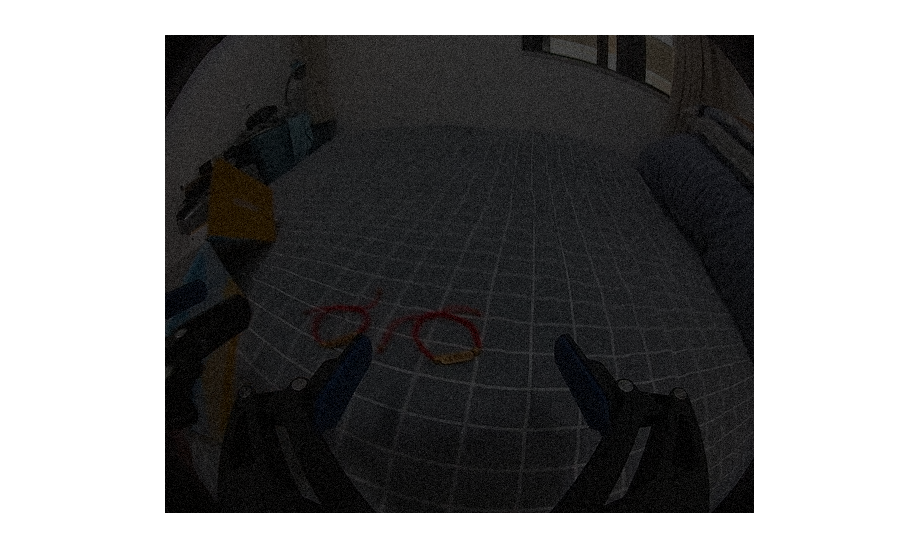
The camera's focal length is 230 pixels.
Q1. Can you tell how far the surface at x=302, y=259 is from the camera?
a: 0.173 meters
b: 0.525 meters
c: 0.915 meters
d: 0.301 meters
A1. d

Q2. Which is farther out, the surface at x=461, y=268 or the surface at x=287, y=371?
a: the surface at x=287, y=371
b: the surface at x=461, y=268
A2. b

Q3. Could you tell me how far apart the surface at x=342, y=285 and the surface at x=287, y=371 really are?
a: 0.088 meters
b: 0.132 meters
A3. b

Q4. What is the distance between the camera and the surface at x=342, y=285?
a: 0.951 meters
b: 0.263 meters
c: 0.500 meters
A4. b

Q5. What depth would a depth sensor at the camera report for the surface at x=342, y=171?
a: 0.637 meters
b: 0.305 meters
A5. a

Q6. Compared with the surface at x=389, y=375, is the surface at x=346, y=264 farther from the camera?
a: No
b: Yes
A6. b

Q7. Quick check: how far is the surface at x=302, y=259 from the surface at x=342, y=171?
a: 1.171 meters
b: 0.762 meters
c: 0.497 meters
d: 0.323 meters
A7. c

